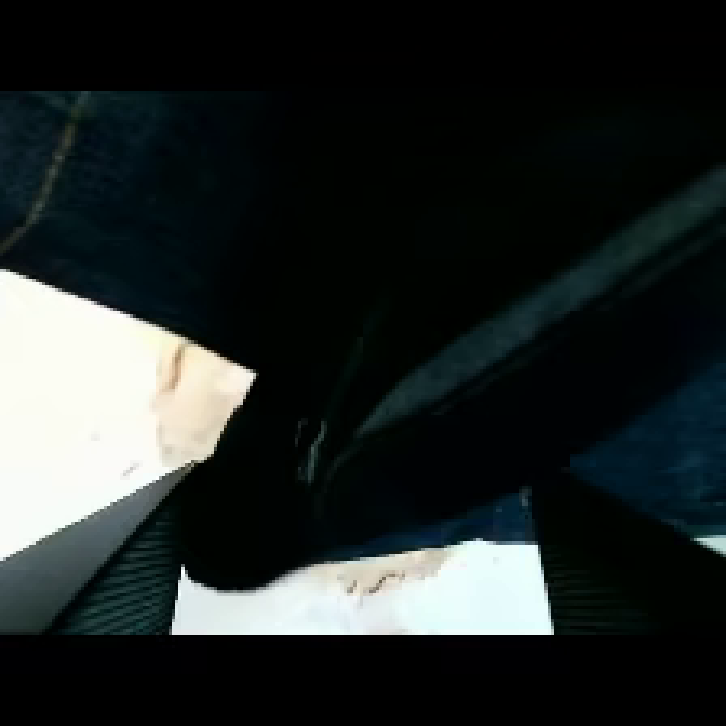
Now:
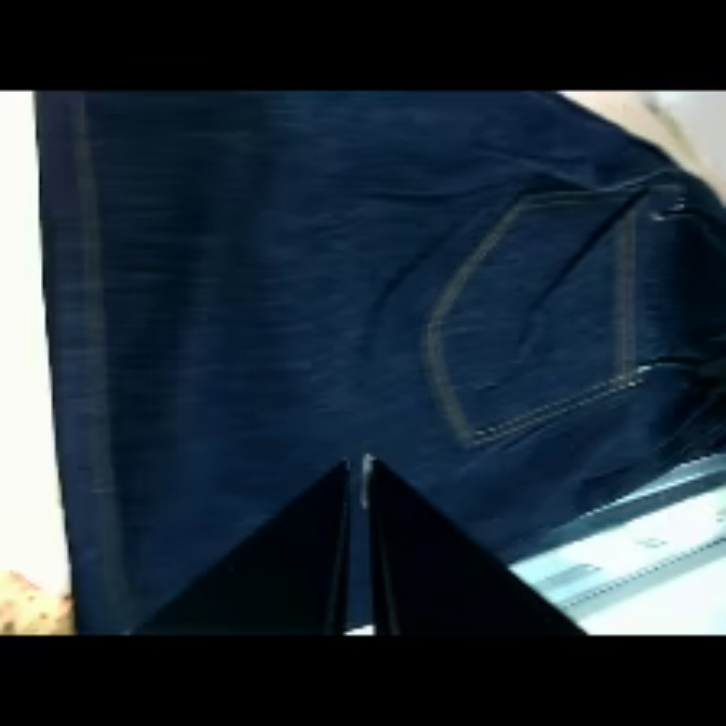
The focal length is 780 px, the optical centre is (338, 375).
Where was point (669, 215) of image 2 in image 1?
out of view
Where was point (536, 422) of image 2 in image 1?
out of view
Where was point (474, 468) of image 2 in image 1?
out of view
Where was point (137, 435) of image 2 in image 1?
out of view
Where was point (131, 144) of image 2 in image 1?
out of view
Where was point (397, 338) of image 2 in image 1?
out of view
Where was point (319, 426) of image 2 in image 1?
out of view
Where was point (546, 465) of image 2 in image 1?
out of view
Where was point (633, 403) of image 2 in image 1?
out of view
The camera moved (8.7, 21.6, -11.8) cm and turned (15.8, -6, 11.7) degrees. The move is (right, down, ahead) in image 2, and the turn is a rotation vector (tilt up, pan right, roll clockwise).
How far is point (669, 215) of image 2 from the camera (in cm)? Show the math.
Match in image 1: out of view, so can't triangulate
Depth by eye ~ 44.3 cm
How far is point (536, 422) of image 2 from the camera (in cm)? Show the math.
Match in image 1: out of view, so can't triangulate
Depth by eye ~ 40.3 cm
